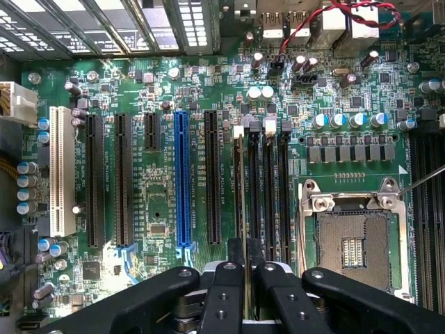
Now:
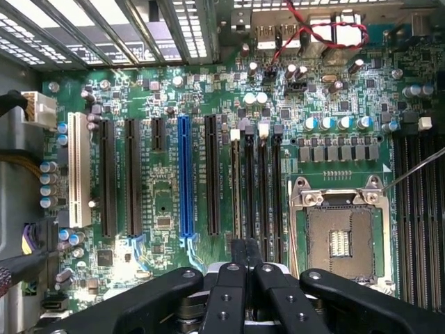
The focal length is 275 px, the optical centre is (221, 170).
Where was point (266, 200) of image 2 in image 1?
[272, 205]
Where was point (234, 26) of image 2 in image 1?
[238, 11]
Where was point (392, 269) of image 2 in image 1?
[410, 281]
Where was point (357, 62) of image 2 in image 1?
[371, 53]
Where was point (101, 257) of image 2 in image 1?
[87, 269]
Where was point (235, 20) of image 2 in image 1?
[239, 4]
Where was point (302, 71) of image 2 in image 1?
[311, 62]
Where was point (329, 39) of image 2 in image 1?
[343, 27]
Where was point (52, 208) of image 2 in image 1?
[31, 214]
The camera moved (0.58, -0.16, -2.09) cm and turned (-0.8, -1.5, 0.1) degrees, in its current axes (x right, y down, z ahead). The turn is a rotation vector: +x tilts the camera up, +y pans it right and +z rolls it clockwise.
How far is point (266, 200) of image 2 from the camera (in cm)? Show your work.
In image 1: (272, 205)
Lens distortion: small
Corrected for the turn = (272, 205) rotated by (0.8, 1.5, -0.1) degrees = (279, 201)
Shift in x = 279 − 266 = 13 px
Pixels from centre = 279 − 221 = 58 px
Depth = (focal length × move right − pixels from centre × move ahead) / shift = (275 × 0.58 − 58 × (-2.09)) / 13 = (159.5 − (-121.22)) / 13 = 280.72 / 13 = 21.6 cm
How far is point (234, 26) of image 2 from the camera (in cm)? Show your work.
In image 1: (238, 11)
Lens distortion: small
Corrected for the turn = (238, 11) rotated by (0.8, 1.5, -0.1) degrees = (245, 5)
Shift in y = 5 − 26 = -21 px
Pixels from centre = 5 − 170 = -165 px
Depth = (focal length × move down − pixels from centre × move ahead) / shift = (275 × (-0.16) − (-165) × (-2.09)) / (-21) = (-44 − 344.85) / (-21) = -388.85 / (-21) = 18.5 cm
